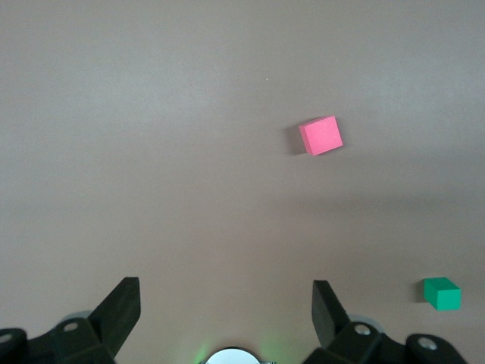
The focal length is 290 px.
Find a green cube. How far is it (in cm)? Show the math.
Location: (442, 292)
Endpoints: (442, 277), (442, 310)
Size in pixels = 310 - 277 = 33 px
True size: about 7.0 cm
Depth = focal length * true size / size in pixels = 290 * 7.0 / 33 = 61.5 cm
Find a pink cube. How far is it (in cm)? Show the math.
Location: (320, 134)
Endpoints: (304, 140), (338, 130)
Size in pixels = sqrt((338 - 304)^2 + (140 - 130)^2) = 35 px
True size: about 6.5 cm
Depth = focal length * true size / size in pixels = 290 * 6.5 / 35 = 53.9 cm
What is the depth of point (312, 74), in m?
0.584
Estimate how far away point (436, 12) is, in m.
0.557
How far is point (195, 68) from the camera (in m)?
0.584
